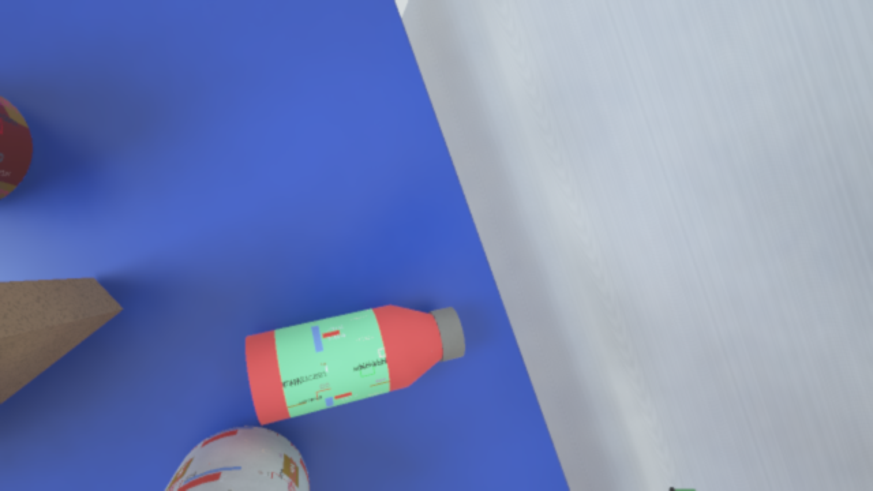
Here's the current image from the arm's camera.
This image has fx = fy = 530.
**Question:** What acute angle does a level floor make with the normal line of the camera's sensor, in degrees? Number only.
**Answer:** 75

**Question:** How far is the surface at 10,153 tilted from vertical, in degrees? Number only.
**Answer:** 0

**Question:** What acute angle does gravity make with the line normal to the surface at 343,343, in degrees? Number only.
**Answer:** 30

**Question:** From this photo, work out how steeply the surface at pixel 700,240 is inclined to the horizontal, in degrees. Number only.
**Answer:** 90

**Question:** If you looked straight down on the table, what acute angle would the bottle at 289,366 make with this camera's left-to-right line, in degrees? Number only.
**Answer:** 11

